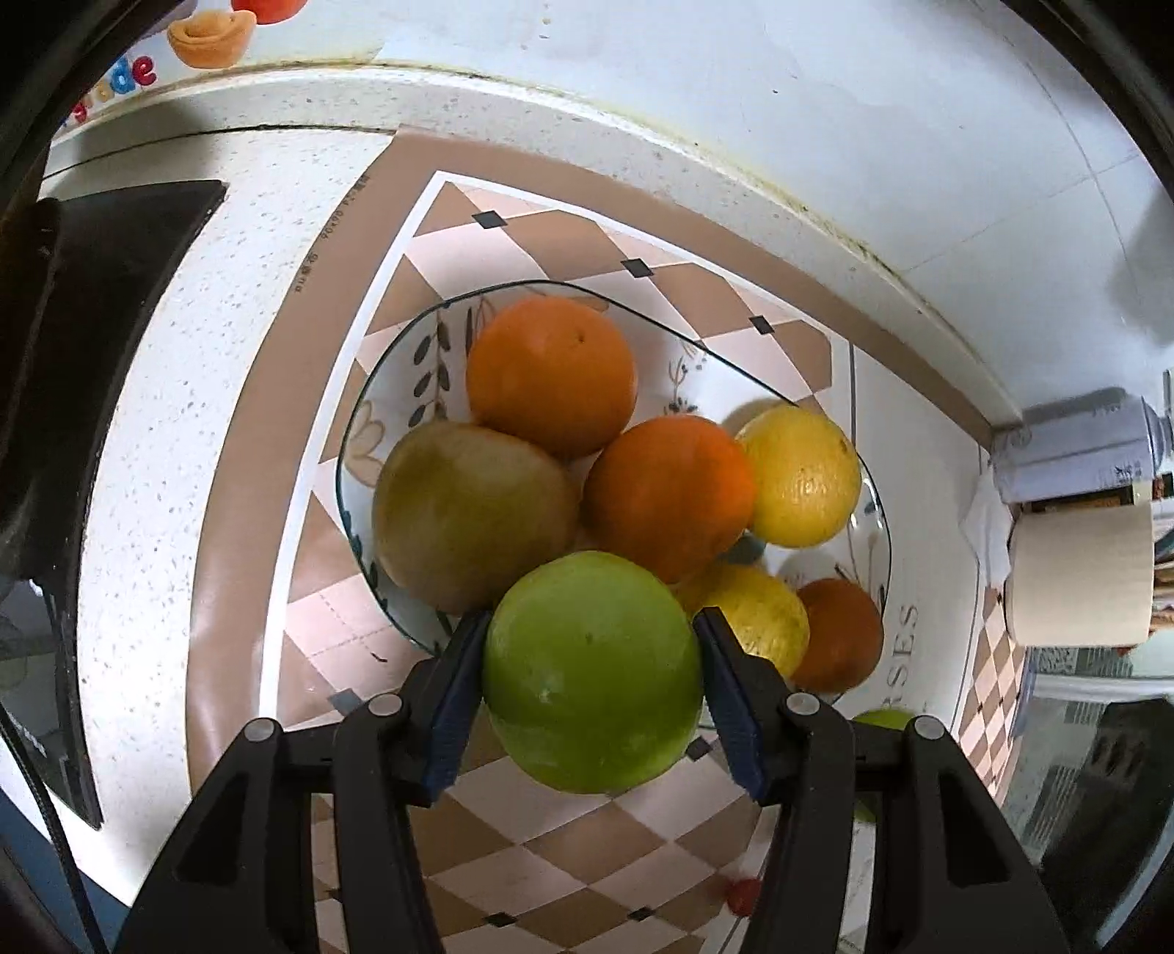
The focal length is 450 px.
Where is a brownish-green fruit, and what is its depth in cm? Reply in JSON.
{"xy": [469, 514], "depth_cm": 11.6}
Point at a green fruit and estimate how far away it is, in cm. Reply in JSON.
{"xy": [593, 672], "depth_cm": 8.6}
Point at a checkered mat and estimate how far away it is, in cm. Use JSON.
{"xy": [513, 821], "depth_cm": 16.9}
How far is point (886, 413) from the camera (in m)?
0.276
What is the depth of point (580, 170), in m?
0.217
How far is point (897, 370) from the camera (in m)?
0.289
